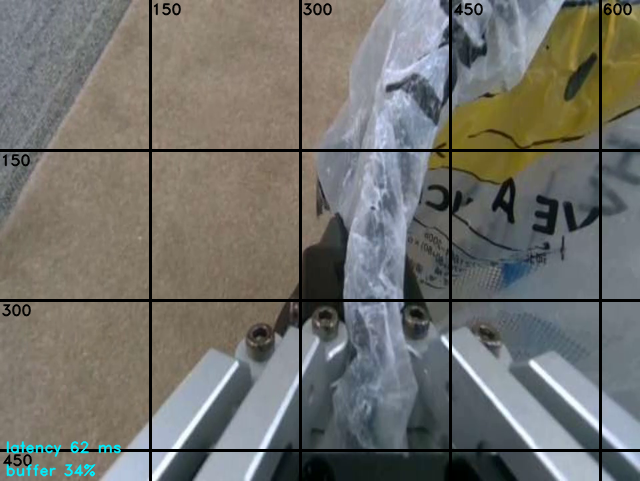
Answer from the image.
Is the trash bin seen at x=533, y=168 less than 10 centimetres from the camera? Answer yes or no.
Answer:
no
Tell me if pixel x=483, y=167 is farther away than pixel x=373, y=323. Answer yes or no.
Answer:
yes
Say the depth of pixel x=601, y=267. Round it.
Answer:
Approximately 18 centimetres.
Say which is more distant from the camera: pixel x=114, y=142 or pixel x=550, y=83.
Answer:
Pixel x=114, y=142 is deeper.
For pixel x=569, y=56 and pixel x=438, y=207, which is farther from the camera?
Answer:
Pixel x=438, y=207 is further away.
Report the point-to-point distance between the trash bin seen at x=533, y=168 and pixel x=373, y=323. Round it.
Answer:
Close to 13 centimetres.
